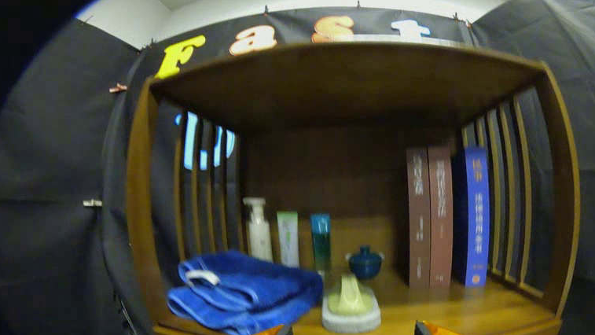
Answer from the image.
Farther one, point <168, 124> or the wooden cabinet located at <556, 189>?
point <168, 124>

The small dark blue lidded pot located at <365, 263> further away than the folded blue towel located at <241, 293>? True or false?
true

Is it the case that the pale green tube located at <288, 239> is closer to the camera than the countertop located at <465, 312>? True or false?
false

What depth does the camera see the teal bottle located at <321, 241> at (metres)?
0.479

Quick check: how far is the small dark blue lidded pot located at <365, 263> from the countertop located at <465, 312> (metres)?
0.214

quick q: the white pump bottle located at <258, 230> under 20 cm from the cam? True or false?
false

